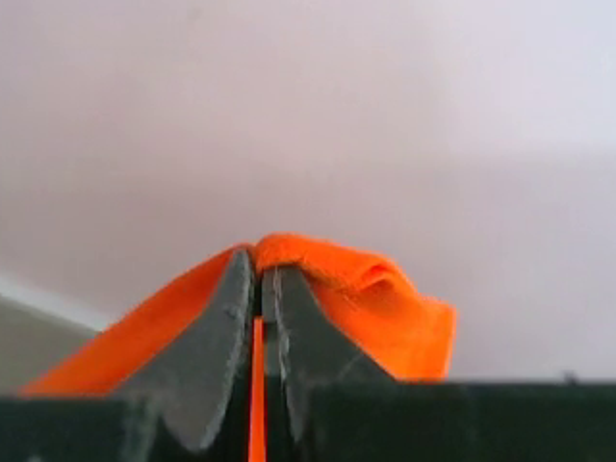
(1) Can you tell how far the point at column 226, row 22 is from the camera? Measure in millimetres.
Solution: Approx. 519 millimetres
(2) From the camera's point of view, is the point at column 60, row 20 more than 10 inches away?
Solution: Yes
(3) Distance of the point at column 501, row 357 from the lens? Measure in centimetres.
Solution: Approx. 86.9 centimetres
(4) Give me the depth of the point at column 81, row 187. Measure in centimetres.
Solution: Approx. 63.9 centimetres
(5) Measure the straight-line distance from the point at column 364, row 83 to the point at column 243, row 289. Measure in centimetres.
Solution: Approx. 46.1 centimetres
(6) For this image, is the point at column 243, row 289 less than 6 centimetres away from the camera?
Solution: No
